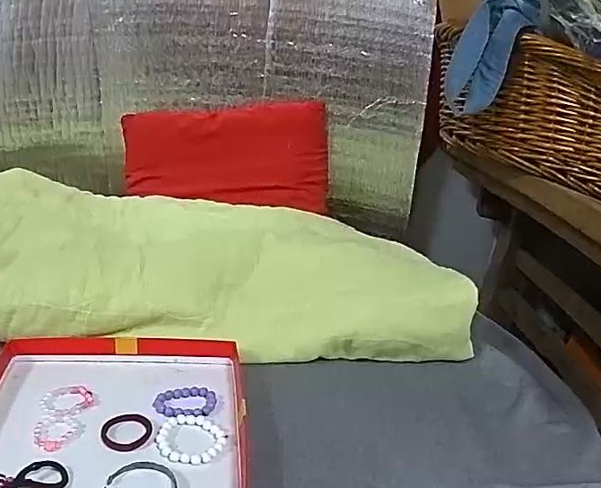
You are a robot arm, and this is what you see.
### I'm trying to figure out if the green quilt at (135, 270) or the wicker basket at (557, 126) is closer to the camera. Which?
Going with the green quilt.

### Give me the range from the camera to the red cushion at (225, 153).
Maybe 43.2 inches.

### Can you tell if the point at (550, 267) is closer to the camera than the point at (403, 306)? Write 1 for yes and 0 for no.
0

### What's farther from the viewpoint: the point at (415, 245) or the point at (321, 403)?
The point at (415, 245), by depth.

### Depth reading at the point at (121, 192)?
46.8 inches, roughly.

